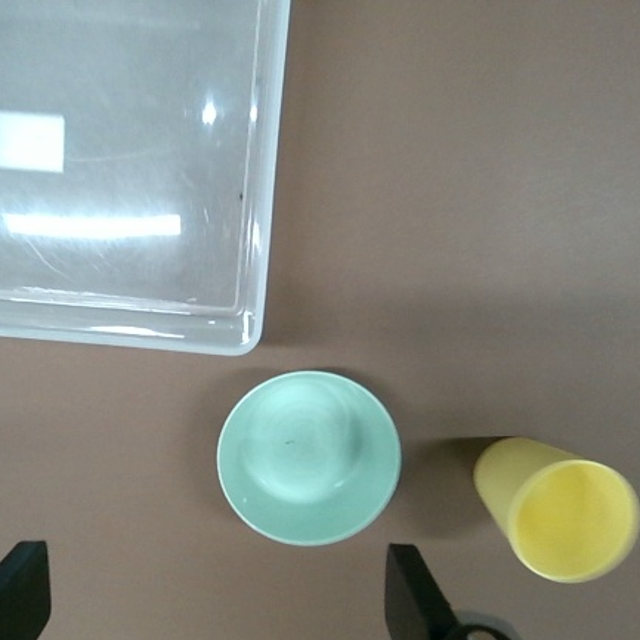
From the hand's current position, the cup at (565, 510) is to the right.
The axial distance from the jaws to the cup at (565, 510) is 9 inches.
